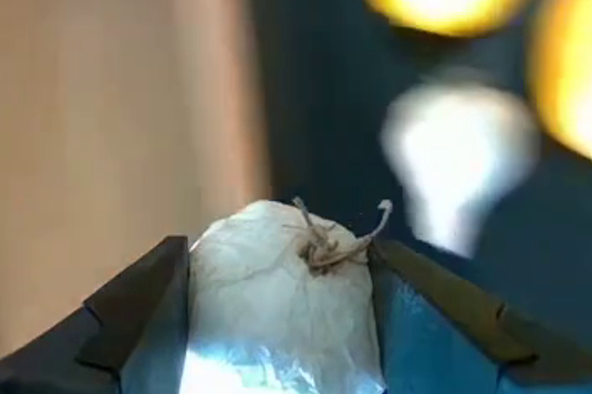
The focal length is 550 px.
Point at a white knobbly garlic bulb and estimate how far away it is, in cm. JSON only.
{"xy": [460, 131], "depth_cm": 18.2}
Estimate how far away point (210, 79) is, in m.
0.241
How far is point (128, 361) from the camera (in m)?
0.063
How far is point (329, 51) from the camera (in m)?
0.224
